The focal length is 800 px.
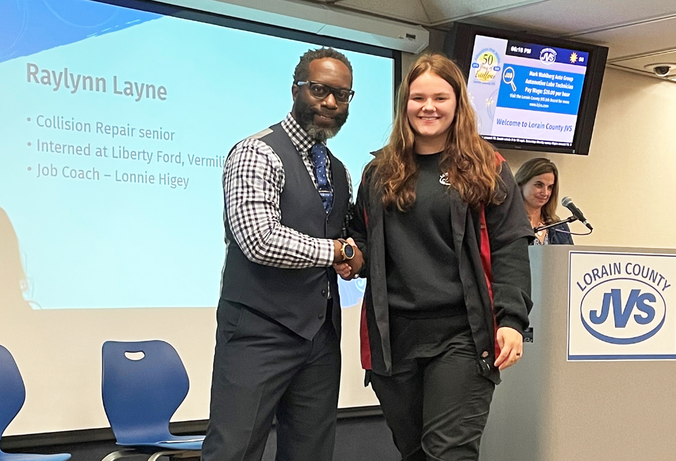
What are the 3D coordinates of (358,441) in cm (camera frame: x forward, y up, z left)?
(491, -130, -13)

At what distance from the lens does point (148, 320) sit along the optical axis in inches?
169

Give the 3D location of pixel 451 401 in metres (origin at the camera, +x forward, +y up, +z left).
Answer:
(2.21, -0.48, -0.32)

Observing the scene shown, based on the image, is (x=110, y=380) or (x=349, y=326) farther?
(x=349, y=326)

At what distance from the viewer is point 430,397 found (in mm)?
2252

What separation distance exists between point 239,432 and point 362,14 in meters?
3.46

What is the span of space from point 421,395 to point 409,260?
40 centimetres

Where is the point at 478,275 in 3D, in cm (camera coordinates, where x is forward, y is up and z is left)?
(226, -13, -40)

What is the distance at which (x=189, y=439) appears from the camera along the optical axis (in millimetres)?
3250

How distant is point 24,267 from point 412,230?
2.37 m

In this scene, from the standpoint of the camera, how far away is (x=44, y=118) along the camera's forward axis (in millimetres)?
3971

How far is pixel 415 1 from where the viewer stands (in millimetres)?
5238

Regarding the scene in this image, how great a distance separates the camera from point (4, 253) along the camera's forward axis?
388cm

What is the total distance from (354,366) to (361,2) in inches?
90.6

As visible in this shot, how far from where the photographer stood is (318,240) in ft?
7.46

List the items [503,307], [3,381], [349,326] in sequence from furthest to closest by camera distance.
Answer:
[349,326] → [3,381] → [503,307]

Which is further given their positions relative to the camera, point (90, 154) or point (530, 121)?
point (530, 121)

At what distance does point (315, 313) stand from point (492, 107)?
136 inches

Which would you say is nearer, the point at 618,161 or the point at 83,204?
the point at 83,204

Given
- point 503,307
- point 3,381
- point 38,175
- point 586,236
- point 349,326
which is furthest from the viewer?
point 586,236

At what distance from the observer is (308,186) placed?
2361 millimetres

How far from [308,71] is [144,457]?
252 centimetres

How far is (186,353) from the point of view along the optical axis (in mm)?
4430
